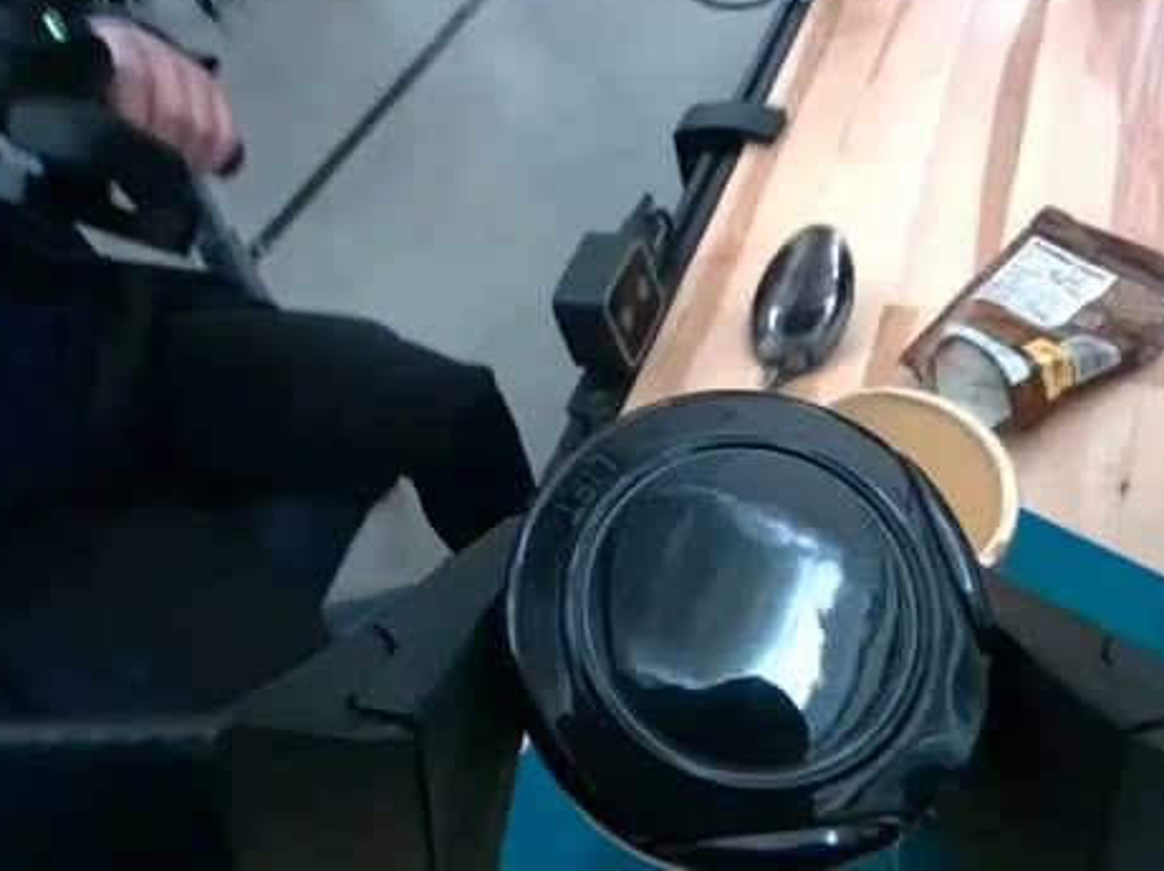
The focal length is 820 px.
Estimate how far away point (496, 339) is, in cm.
157.7
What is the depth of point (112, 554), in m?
0.599
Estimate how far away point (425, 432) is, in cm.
74.7
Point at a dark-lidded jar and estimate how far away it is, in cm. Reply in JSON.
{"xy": [751, 622], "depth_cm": 7.4}
